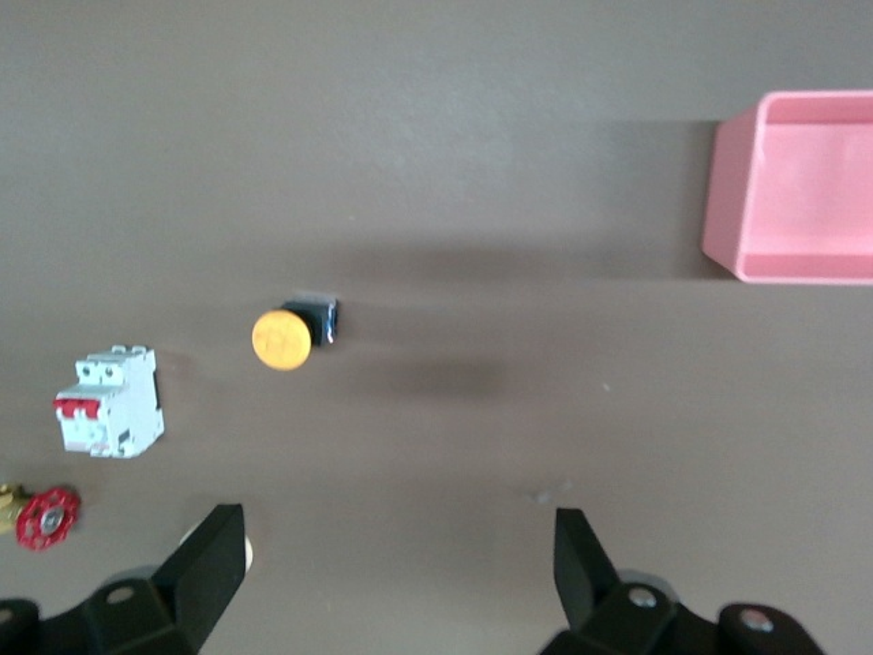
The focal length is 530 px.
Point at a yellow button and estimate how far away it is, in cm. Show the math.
Pixel: (280, 335)
Edges: (281, 310), (281, 369)
Size in the image = 369 - 310 = 59 px
Actual size ~ 3.8 cm
Distance = focal length * actual size / size in the image = 530 * 3.8 / 59 = 34.1 cm
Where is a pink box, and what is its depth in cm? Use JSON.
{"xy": [789, 208], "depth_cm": 37.7}
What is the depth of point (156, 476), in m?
0.46
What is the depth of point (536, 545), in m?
0.46
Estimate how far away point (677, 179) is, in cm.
37.7
